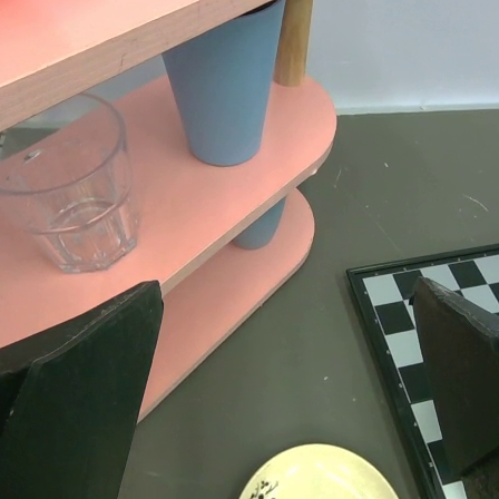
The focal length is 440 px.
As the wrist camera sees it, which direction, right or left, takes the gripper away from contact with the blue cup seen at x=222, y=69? right
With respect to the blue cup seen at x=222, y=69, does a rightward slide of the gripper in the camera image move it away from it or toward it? away from it
